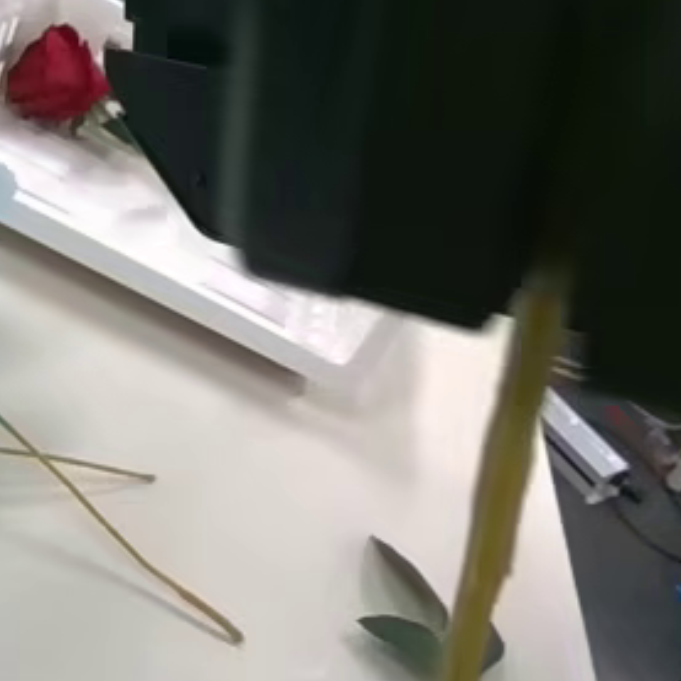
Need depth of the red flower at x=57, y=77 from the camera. about 75.0 cm
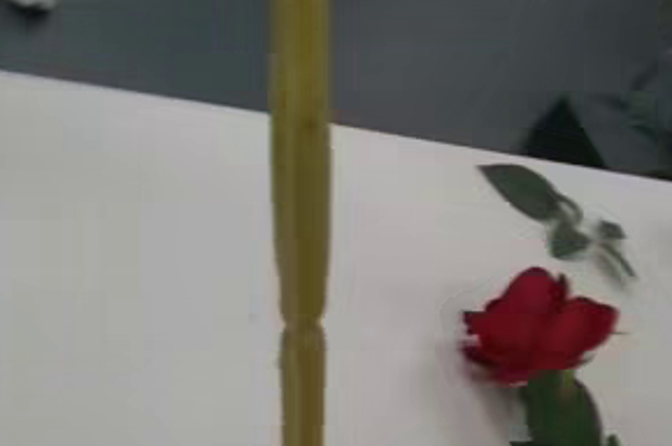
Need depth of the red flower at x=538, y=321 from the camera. about 53.6 cm
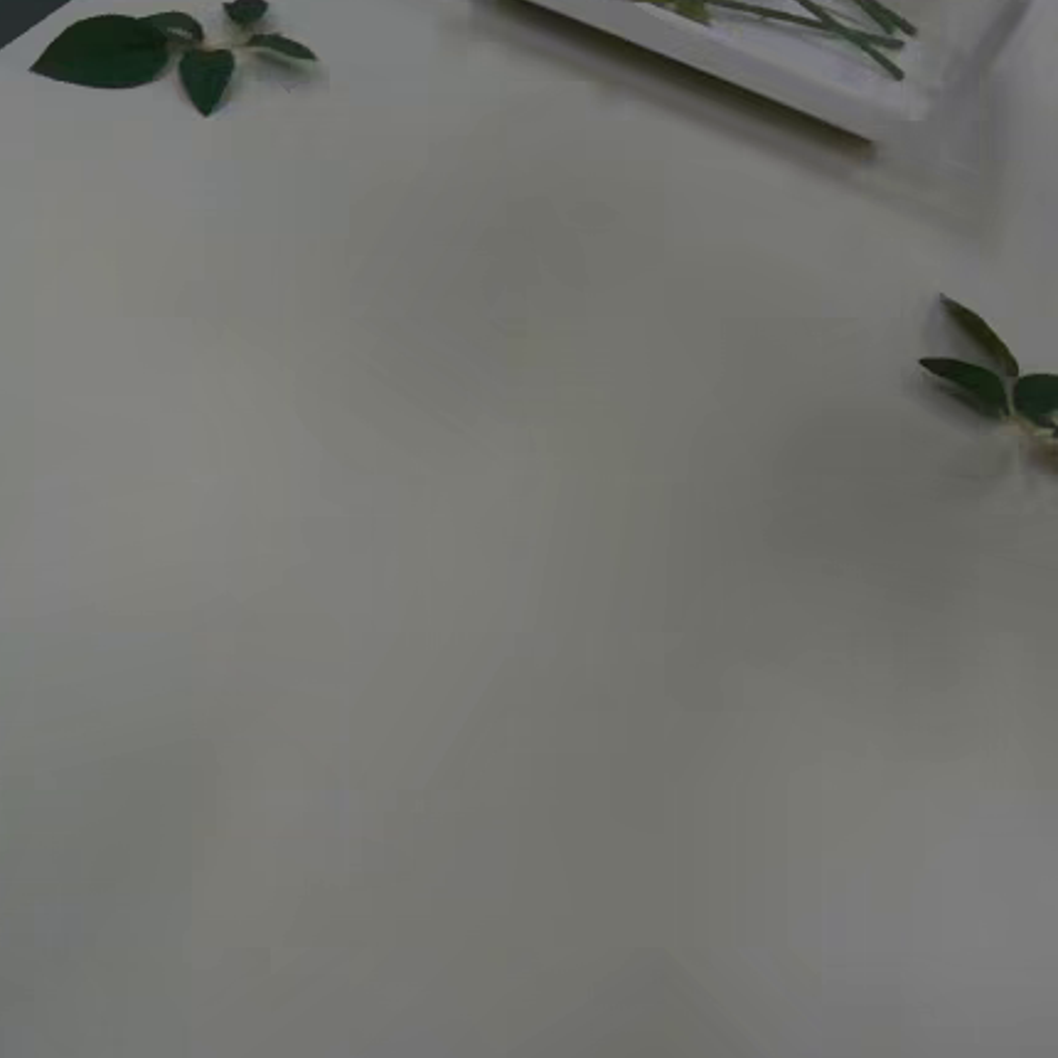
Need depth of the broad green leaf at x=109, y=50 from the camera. about 55.0 cm
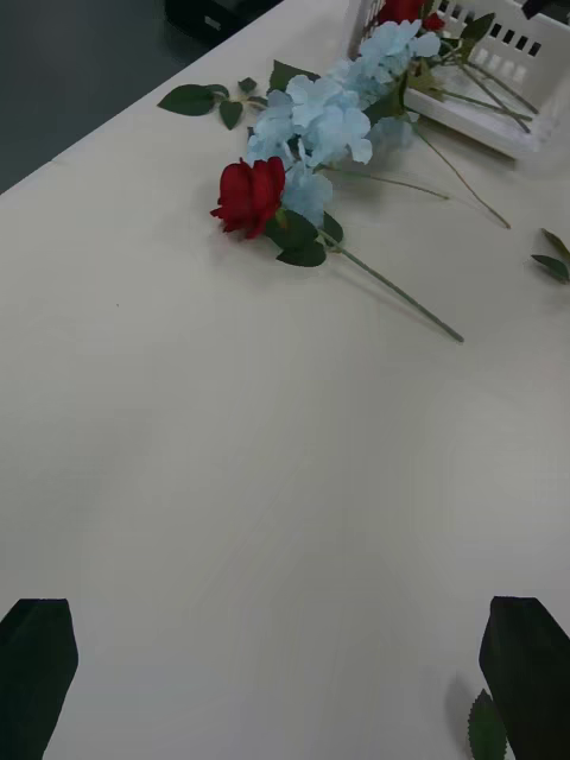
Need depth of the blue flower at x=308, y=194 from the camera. about 51.3 cm
